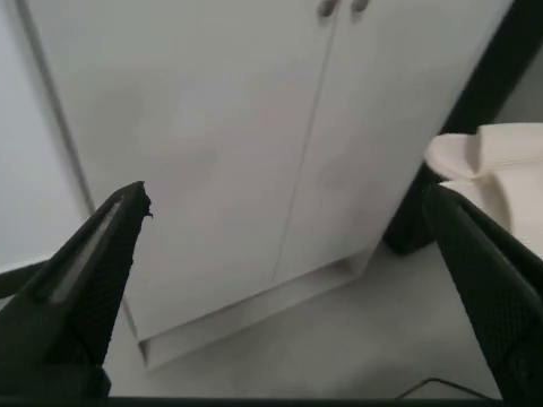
distance camera pixel <354, 129>
Answer in m.
0.435
Is pixel <187, 276> at less than 0.2 meters from the camera? (yes/no)
No
Estimate the camera's range to pixel <209, 331>. Answer in m.
0.693
Tell me the distance between pixel <61, 59> and pixel <163, 247>. Answer in m.
0.219
what depth is pixel <163, 247> at
Answer in m.
0.391
Of the two, pixel <26, 123> and pixel <61, 59>, which is closest to the camera?
pixel <61, 59>
